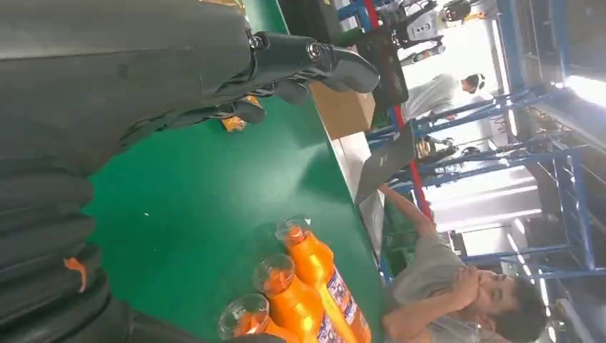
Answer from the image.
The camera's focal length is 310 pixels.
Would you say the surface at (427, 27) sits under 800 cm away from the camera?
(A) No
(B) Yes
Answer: B
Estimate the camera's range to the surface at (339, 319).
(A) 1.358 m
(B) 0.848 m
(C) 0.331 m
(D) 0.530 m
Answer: D
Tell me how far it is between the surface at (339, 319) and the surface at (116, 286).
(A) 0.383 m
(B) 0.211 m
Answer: A
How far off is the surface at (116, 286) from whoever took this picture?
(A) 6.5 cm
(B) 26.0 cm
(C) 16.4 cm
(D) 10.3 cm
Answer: B
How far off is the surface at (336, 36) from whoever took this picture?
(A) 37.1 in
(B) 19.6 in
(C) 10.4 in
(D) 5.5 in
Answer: A
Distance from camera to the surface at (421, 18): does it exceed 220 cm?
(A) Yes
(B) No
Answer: A
